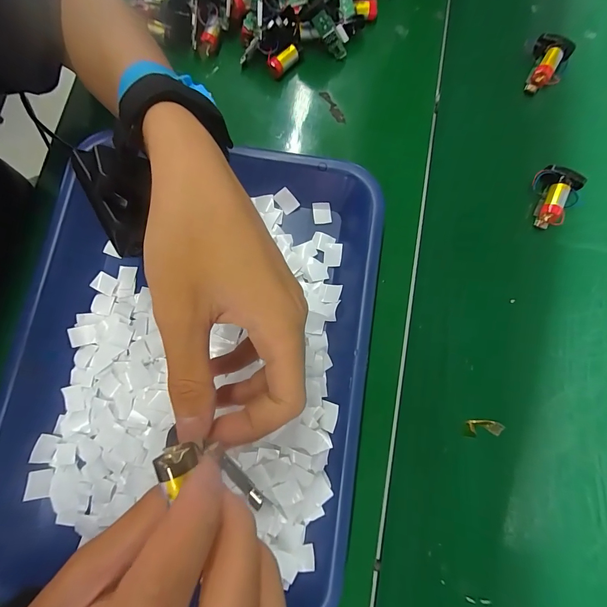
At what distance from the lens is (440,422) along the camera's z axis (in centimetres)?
27.1

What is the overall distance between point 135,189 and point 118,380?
0.15 m

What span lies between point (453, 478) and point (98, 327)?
11.93 inches

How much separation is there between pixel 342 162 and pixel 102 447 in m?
0.28

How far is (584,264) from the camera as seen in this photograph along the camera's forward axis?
0.29 metres

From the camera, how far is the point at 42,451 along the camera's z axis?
25.0 cm

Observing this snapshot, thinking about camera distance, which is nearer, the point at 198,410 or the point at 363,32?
the point at 198,410

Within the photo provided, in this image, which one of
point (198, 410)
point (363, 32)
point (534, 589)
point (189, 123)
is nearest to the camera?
point (198, 410)

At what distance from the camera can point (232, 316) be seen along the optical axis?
149 mm

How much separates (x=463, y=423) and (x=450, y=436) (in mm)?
15

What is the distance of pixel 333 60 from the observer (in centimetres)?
33.2

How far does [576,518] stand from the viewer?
257 mm

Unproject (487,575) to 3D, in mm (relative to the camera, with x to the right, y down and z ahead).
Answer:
(136, 200, 250)

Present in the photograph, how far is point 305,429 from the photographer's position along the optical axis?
0.24 meters

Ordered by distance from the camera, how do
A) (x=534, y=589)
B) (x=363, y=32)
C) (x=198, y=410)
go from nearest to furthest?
(x=198, y=410) → (x=534, y=589) → (x=363, y=32)

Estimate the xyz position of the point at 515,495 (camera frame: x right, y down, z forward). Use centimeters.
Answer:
(16.3, 14.8, 26.2)

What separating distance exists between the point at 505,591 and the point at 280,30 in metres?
0.49

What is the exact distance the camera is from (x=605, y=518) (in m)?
0.26

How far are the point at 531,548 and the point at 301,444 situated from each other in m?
0.19

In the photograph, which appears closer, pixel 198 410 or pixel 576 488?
pixel 198 410

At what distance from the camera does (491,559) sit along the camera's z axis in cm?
25.3

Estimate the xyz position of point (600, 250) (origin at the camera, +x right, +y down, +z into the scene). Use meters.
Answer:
(0.256, -0.046, 0.292)
